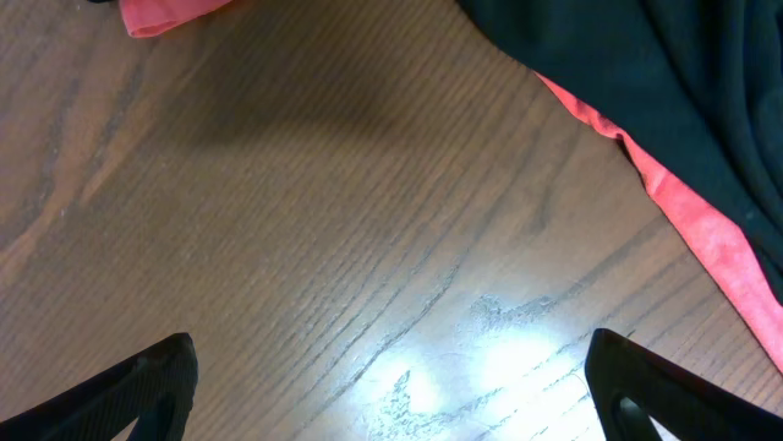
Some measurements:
To bring the tool in line with the cloth @ (669,63), nudge it right.
The along-axis distance from the fingertips to the cloth @ (669,63) works out to 12.3 cm.
Pointing the TCP at the cloth @ (669,63) means moving it in the image up.
